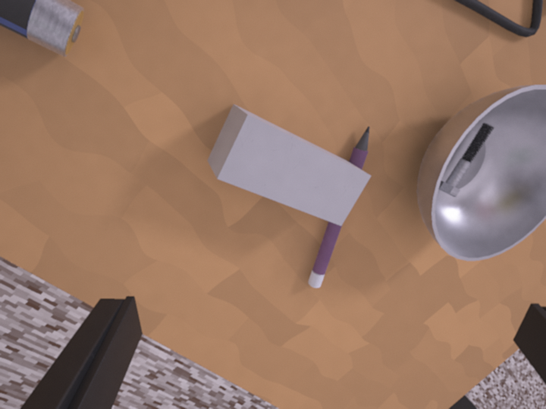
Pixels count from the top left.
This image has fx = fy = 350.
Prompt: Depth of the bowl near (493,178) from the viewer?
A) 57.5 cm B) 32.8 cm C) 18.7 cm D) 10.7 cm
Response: B

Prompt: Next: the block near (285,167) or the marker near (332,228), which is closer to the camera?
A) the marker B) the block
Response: B

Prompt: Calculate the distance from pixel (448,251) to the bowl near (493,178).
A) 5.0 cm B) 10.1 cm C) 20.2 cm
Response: B

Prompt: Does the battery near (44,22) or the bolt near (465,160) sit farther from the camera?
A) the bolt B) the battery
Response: A

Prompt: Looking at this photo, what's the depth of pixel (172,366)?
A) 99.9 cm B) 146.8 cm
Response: B

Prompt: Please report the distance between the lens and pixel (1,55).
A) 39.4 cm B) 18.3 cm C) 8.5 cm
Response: B

